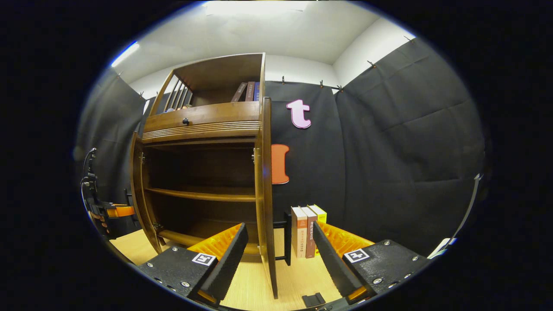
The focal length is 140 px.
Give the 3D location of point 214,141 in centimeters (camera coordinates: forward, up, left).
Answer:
(46.7, 7.4, 23.7)

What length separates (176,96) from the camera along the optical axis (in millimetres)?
676

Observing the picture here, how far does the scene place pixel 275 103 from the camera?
1122 mm

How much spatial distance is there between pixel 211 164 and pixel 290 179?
1.923 ft

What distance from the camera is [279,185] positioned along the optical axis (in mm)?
1023

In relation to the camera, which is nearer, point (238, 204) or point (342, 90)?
point (238, 204)

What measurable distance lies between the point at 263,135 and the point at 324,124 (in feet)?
3.543

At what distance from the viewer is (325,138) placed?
110.2 centimetres

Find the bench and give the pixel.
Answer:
[255, 285]

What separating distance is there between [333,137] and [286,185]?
60.9 cm

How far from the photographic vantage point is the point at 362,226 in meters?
0.772

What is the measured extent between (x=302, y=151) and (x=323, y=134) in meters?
0.250

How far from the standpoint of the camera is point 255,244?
0.517m

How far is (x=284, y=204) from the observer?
3.288ft

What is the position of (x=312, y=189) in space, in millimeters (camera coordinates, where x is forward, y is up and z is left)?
(1030, -272, -268)

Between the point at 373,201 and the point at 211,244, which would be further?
the point at 373,201

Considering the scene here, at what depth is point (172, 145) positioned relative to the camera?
462 mm

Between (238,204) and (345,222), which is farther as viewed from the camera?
(345,222)
